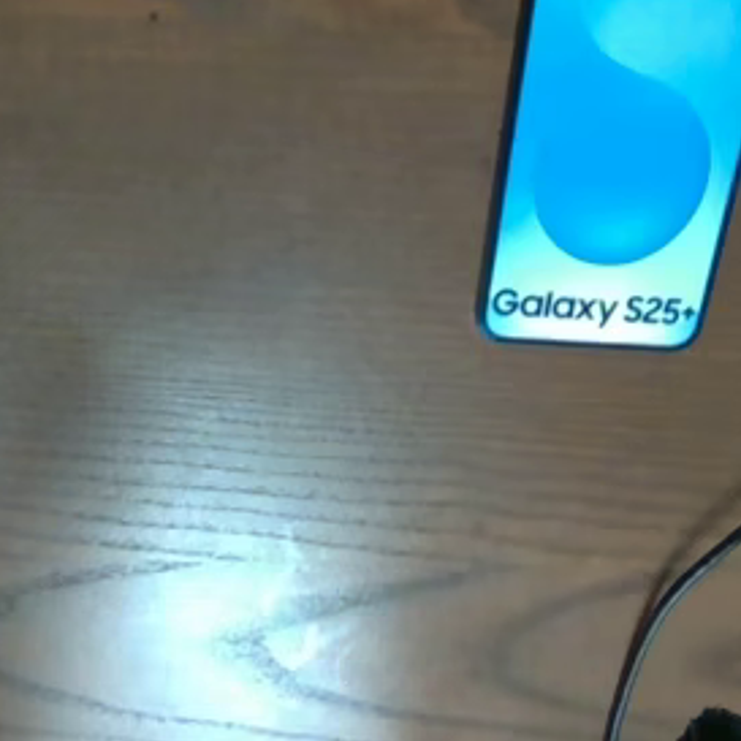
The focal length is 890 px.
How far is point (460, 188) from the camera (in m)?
0.278
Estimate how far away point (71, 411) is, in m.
0.300
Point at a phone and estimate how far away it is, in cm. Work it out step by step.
Pixel: (647, 36)
Endpoints: (502, 131), (739, 167)
Apparent size = √((739 − 502)² + (167 − 131)²) = 240 px
Real size ≈ 7.5 cm
Distance from the camera = focal length × real size / apparent size = 890 × 7.5 / 240 = 27.8 cm
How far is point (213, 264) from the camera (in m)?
0.283
